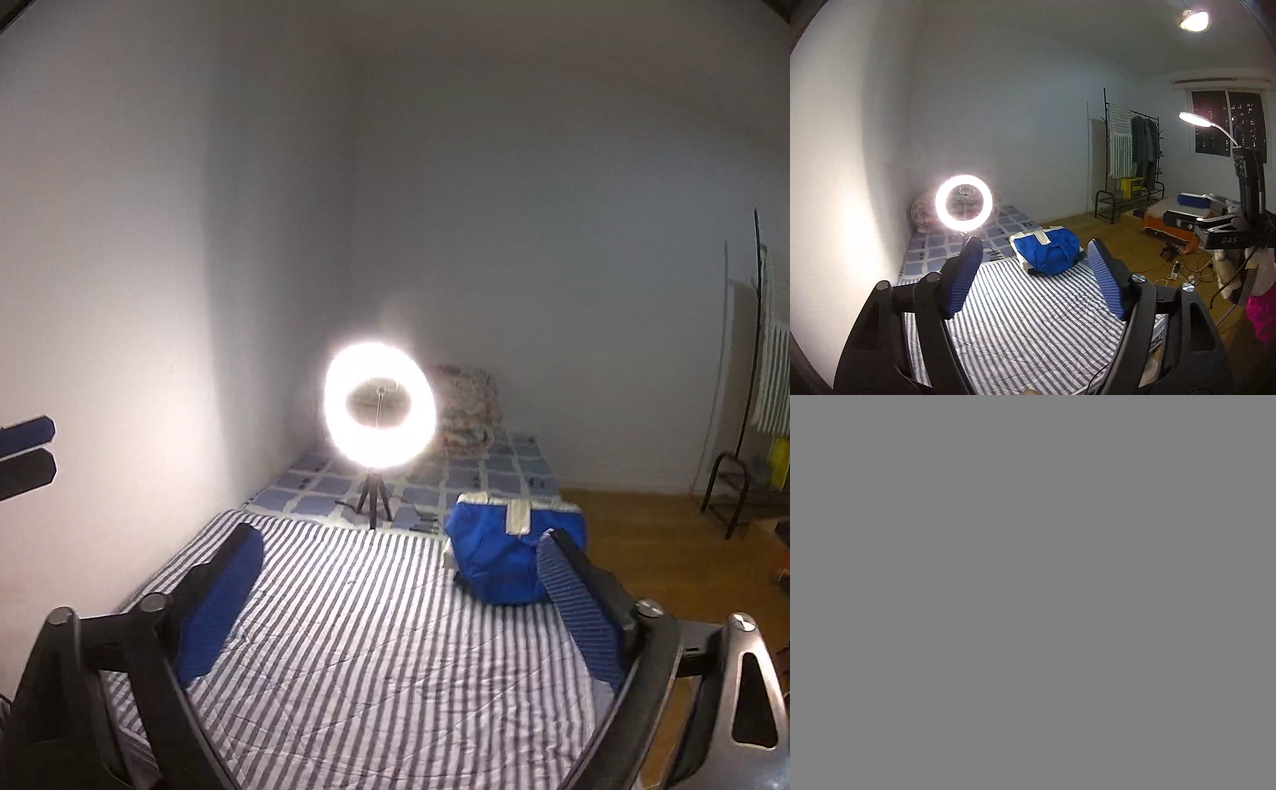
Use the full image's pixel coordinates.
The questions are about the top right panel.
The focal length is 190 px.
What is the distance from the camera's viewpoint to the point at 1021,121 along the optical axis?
2184 mm

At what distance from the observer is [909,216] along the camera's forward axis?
1.393 m

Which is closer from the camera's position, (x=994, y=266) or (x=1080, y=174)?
(x=994, y=266)

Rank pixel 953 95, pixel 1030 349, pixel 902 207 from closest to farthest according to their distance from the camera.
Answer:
pixel 1030 349 → pixel 902 207 → pixel 953 95

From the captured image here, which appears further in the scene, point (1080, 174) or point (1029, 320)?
point (1080, 174)

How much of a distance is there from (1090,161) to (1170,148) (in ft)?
6.440

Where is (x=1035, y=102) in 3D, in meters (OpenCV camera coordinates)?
(0.022, -1.199, 2.215)

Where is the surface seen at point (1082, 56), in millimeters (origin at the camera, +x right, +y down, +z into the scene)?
(829, -2281, 2404)

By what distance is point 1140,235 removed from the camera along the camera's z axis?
2.013 m

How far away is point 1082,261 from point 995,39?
260.3 centimetres

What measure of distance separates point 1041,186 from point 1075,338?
210.2cm

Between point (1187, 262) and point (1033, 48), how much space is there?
3199 mm

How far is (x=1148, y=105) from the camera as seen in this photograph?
10.698 ft

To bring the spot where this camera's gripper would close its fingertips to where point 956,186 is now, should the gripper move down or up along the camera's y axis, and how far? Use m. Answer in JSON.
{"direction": "up", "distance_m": 0.072}

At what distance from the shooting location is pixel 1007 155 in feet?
7.158

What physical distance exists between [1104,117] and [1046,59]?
4.504ft

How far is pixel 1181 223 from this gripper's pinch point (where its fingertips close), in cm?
16.7

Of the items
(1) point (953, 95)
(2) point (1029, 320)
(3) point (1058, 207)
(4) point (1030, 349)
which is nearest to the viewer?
(4) point (1030, 349)

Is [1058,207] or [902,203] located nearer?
[902,203]

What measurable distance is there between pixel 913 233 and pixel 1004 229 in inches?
32.62

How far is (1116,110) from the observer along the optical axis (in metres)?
2.329

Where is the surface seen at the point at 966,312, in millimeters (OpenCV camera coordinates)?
(-262, 463, 589)

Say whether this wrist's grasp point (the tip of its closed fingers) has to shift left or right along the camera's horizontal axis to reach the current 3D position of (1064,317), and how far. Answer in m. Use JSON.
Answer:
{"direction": "right", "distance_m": 0.115}

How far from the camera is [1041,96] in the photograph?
224.3 centimetres

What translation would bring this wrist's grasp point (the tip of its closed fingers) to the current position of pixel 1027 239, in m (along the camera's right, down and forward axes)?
(-0.029, 0.205, 0.829)

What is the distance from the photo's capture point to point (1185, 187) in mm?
2827

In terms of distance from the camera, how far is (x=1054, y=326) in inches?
20.65
